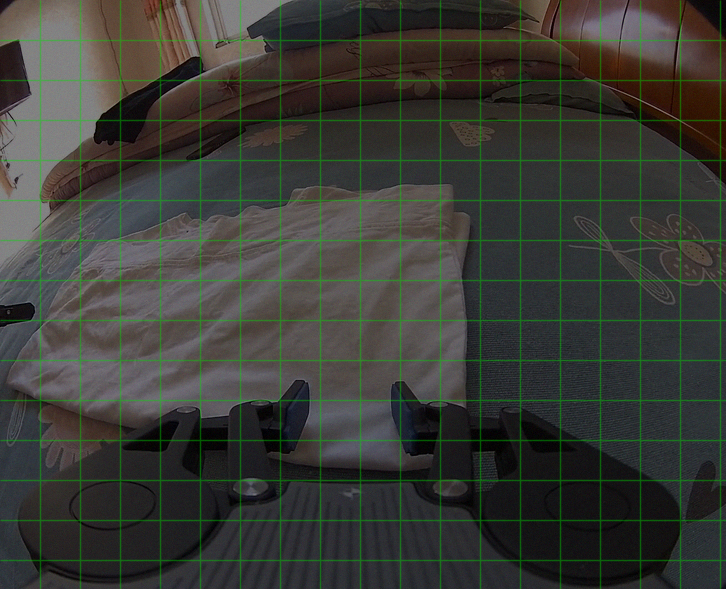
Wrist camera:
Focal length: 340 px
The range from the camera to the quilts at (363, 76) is 68 cm.
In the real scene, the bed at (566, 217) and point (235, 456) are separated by 33 cm, point to point.
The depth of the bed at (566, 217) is 26 cm.
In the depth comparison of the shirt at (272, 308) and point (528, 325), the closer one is point (528, 325).
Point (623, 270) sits 21 cm from the camera.
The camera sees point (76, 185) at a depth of 88 cm.
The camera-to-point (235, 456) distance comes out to 7 cm.
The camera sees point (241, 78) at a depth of 68 cm.
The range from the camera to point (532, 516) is 4 cm.
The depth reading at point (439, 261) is 23 cm.
